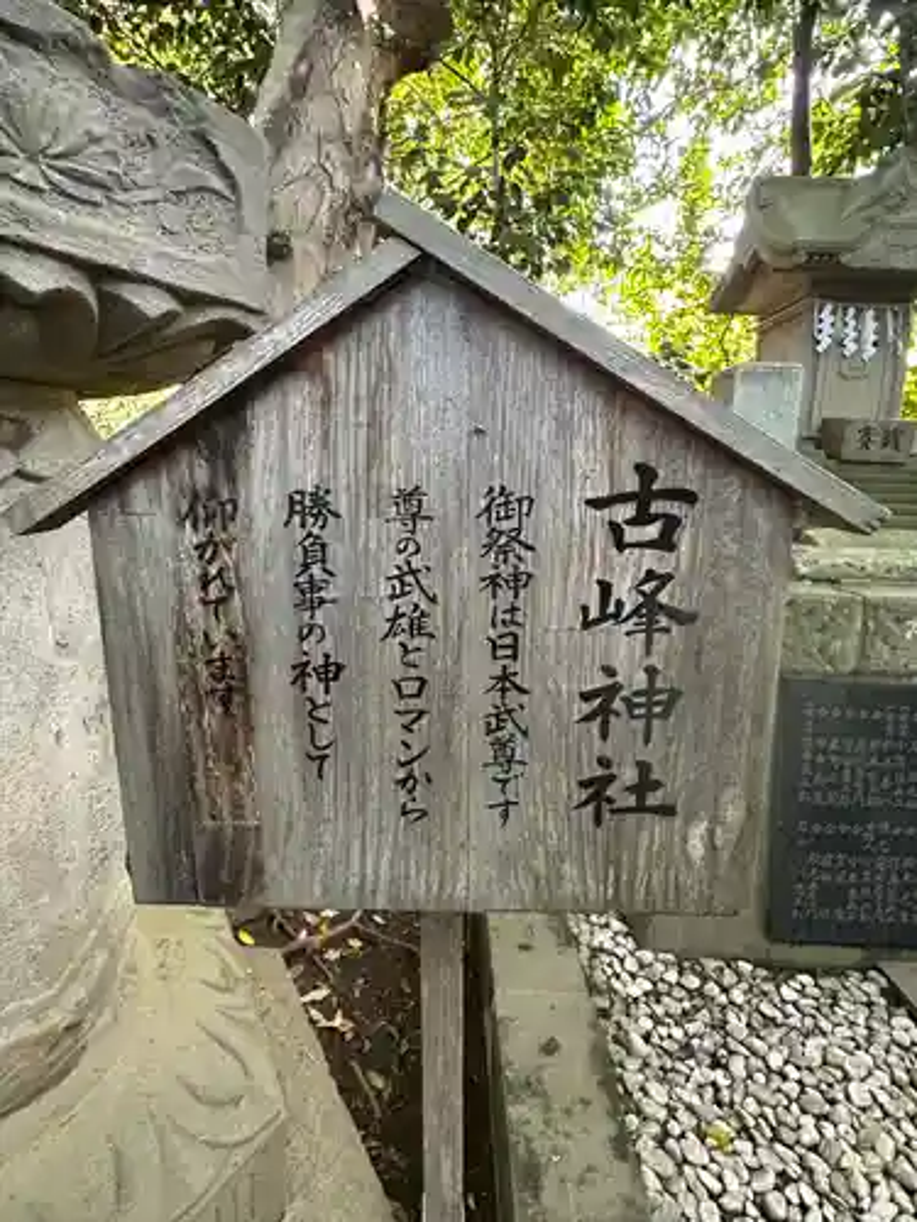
How much is the distance from the weathered wood plank near (451, 446) to the surface at (40, 824) (millimetres)? 715 millimetres.
At what distance from the camera does the weathered wood plank near (451, 446) appear (millimetres)? 834 millimetres.
Which object, the surface at (40, 824) or the surface at (453, 888), has more distance to the camera? The surface at (40, 824).
Work out how far the surface at (140, 707) is from the camera's viewpoint. I need it in millimetres. 888 millimetres.
